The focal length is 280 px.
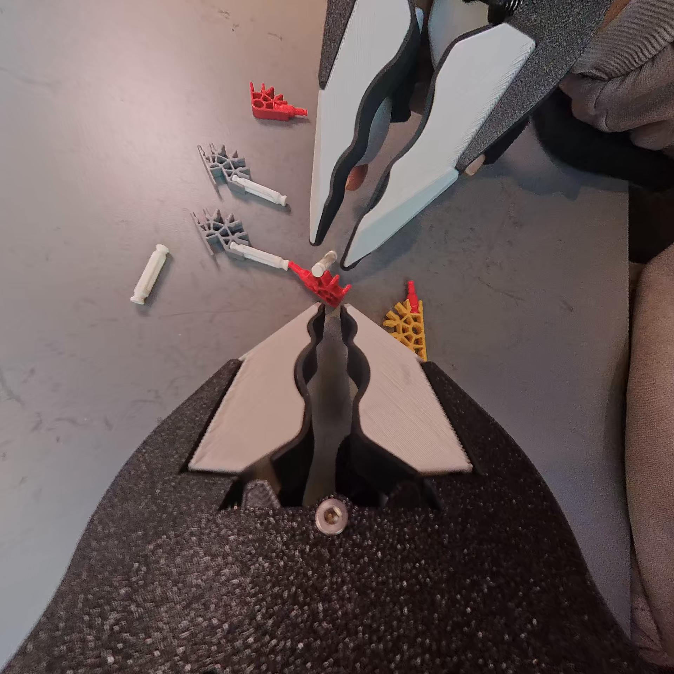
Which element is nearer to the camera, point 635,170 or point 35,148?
point 35,148

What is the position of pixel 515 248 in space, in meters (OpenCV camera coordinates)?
(0.129, -0.064, 0.204)

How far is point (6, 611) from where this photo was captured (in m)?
0.107

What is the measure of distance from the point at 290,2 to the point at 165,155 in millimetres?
178

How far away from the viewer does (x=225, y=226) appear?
0.159 meters

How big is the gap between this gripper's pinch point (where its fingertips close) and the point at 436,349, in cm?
6.7

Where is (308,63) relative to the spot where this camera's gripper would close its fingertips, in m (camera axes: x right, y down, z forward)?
(-0.021, -0.191, 0.059)

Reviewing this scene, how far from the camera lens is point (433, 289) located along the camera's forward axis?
18.2cm

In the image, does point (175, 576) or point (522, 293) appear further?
point (522, 293)

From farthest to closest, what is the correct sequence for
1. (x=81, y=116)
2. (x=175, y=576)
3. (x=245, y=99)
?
(x=245, y=99) → (x=81, y=116) → (x=175, y=576)

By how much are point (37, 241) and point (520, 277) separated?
0.939 feet

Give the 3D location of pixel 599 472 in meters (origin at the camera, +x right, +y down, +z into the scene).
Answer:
(0.158, 0.082, 0.170)

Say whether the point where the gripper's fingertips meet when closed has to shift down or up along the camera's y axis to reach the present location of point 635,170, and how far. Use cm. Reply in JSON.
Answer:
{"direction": "up", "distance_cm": 12.6}

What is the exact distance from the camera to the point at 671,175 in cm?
24.6

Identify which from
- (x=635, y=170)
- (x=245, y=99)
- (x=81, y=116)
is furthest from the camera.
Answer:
(x=635, y=170)

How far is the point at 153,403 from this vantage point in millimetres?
135

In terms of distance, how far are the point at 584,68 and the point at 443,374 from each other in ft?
0.738

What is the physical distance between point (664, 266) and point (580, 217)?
0.064 metres

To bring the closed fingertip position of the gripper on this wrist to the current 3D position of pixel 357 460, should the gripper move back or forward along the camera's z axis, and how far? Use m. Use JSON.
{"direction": "back", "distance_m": 0.077}

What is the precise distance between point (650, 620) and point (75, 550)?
0.936 ft

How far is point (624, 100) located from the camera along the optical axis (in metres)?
0.175

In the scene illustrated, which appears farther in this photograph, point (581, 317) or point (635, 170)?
point (635, 170)

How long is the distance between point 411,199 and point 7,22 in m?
0.270

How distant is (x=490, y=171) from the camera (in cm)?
21.9

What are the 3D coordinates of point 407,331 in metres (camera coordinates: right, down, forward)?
(0.042, -0.003, 0.167)

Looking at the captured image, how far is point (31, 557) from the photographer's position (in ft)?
0.369

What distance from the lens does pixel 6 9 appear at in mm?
173
